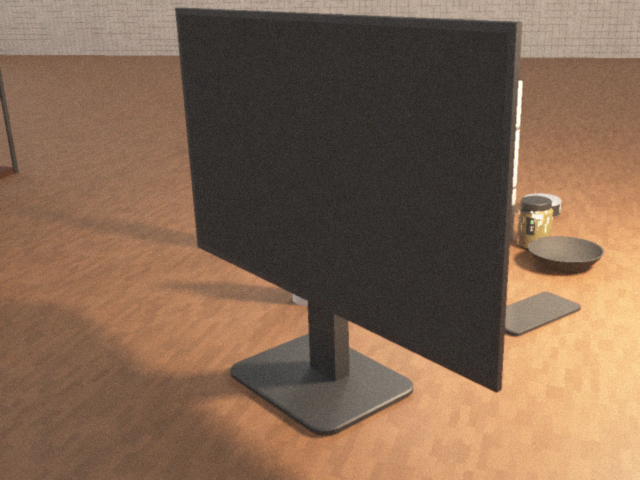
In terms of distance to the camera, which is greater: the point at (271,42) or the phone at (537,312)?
The phone at (537,312).
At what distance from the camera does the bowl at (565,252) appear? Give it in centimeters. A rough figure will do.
143 centimetres.
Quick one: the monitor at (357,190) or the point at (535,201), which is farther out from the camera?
The point at (535,201).
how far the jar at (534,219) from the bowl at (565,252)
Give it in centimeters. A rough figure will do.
8 centimetres.
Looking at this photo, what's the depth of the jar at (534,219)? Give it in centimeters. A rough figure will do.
144 centimetres.
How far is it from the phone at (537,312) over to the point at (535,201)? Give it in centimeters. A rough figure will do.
32 centimetres.
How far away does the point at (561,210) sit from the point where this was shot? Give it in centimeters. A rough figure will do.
170 centimetres.
